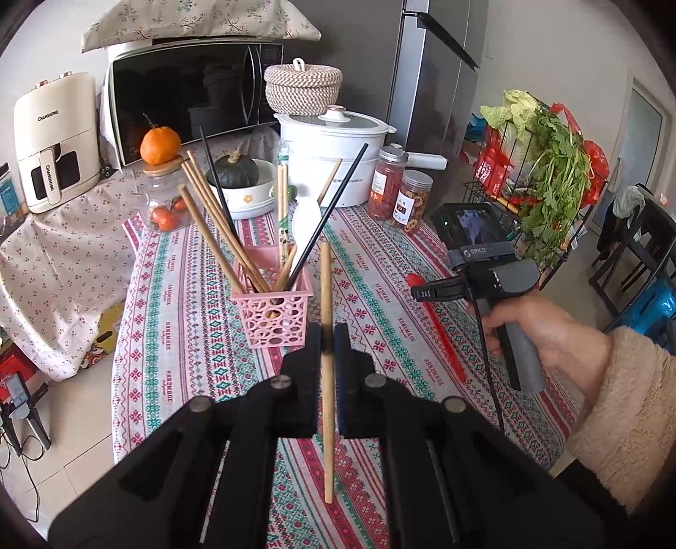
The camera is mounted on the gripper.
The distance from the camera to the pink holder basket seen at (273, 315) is 10.3 inches.
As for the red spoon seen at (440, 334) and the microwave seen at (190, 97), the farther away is the microwave.
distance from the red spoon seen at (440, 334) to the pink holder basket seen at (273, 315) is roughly 9.0 inches
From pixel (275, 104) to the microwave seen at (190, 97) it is 8.1 inches.
